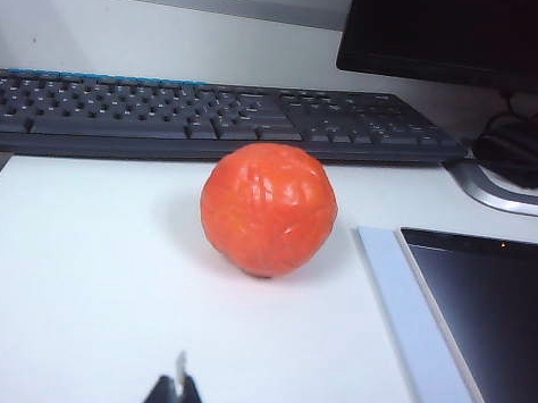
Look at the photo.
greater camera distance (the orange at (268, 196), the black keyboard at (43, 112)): the black keyboard
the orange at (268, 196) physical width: 7.0cm
